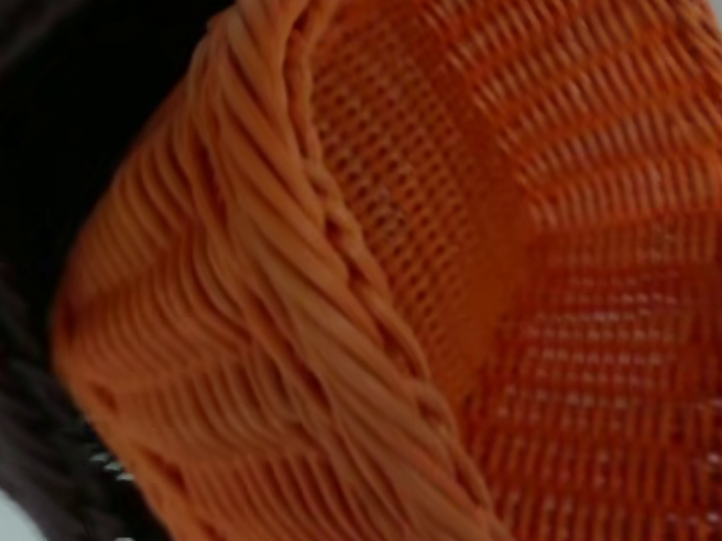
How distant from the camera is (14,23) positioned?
18.3 cm

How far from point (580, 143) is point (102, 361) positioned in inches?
9.52

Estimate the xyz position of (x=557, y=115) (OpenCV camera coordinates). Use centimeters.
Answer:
(7.3, -5.8, 39.1)

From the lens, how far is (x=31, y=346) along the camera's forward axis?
204 mm

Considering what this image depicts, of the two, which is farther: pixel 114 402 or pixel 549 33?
pixel 549 33

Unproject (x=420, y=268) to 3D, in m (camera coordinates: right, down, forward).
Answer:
(0.021, -0.001, 0.375)

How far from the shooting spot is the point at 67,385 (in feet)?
0.703

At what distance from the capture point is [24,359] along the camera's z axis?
0.669 ft

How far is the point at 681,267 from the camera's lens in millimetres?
383

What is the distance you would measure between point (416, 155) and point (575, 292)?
8.2 centimetres

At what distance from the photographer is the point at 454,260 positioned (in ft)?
1.269

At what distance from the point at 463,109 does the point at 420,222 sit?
0.151 ft

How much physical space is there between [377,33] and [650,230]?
0.422ft

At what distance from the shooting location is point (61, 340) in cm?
21.1

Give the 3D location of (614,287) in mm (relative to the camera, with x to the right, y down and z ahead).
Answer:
(93, 6, 391)

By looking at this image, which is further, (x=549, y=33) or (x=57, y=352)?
(x=549, y=33)

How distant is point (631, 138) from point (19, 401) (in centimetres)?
25.8

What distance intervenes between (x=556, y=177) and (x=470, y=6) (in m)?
0.077

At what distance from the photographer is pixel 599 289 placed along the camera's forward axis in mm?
393

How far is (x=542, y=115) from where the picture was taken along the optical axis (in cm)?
39.1
